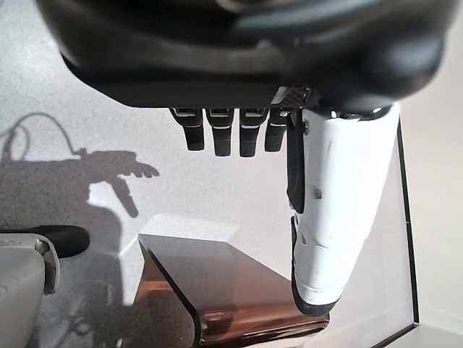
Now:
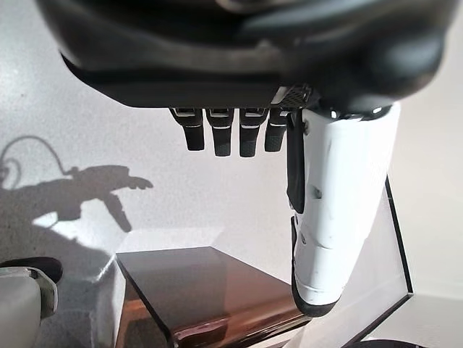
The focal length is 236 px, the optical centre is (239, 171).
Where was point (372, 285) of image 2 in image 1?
[379, 308]
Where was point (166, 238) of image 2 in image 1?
[186, 227]
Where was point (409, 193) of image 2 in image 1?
[429, 220]
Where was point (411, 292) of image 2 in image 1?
[417, 322]
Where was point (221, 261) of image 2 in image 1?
[237, 257]
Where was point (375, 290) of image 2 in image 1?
[380, 313]
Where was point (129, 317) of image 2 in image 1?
[143, 297]
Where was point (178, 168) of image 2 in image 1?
[205, 161]
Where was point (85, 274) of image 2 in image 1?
[109, 248]
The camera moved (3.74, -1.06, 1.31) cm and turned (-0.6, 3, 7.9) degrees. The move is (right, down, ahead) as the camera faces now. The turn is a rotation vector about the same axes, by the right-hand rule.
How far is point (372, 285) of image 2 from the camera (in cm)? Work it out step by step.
Same point in image 1: (379, 308)
Lens distortion: small
Without the rotation = (379, 308) rotated by (0.6, -3, -7.9) degrees = (379, 282)
Shift in x = 379 - 372 = 7 px, too small to triangulate
Estimated depth ~ 123.4 cm
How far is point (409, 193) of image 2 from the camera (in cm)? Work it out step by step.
Same point in image 1: (429, 220)
Lens distortion: small
Without the rotation = (429, 220) rotated by (0.6, -3, -7.9) degrees = (414, 191)
Shift in x = 414 - 409 = 5 px, too small to triangulate
Estimated depth ~ 143.9 cm
